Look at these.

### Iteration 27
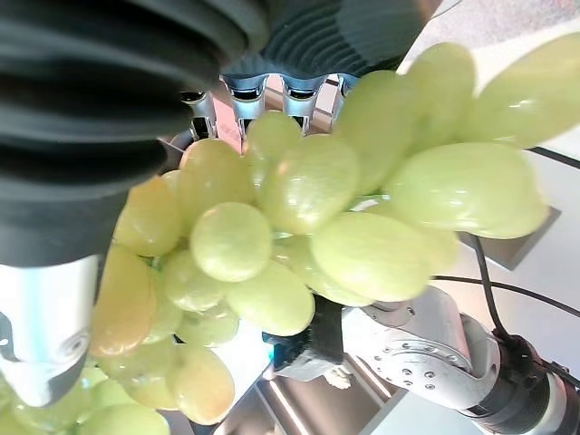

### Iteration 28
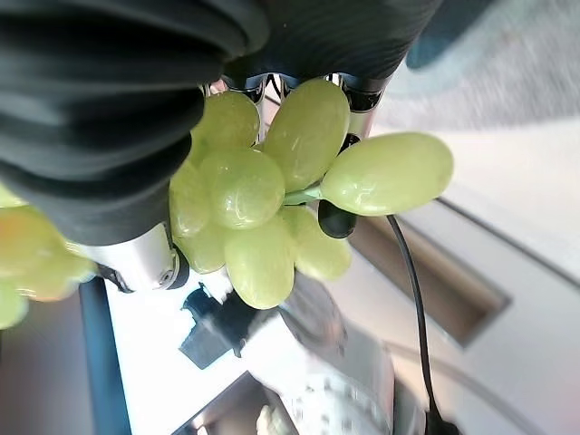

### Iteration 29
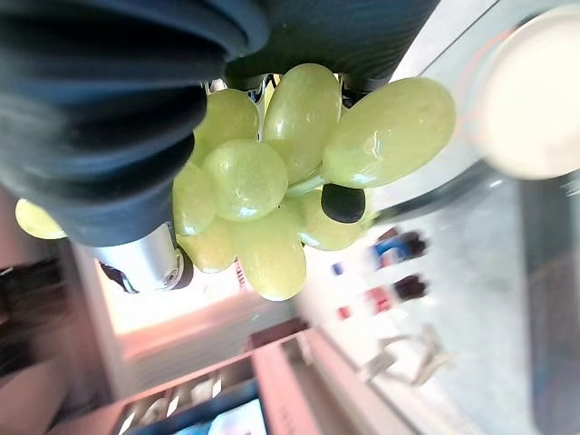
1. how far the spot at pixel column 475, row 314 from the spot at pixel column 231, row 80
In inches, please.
About 24.0 inches.
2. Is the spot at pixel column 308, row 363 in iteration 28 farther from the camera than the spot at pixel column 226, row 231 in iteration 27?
Yes.
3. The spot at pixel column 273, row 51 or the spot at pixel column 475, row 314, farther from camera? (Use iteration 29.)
The spot at pixel column 475, row 314.
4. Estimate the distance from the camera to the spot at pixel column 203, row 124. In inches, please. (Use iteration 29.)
About 4.2 inches.
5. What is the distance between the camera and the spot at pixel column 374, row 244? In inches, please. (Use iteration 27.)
About 3.2 inches.
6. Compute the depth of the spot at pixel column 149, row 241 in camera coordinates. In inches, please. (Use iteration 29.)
About 3.1 inches.
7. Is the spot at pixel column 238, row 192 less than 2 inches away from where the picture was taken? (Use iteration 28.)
No.
